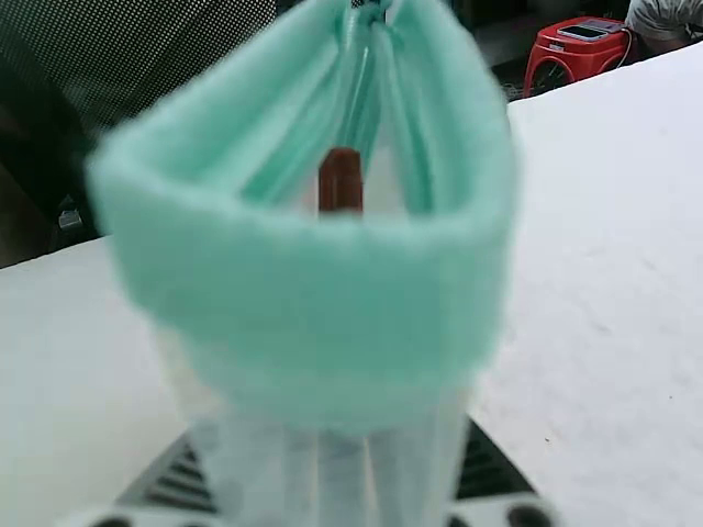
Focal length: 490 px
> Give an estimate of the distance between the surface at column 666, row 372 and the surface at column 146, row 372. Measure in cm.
30.1 centimeters
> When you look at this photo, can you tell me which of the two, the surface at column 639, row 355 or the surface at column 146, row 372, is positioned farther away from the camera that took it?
the surface at column 146, row 372
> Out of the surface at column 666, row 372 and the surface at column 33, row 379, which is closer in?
the surface at column 666, row 372
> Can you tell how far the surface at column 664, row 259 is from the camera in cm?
32.7 centimeters
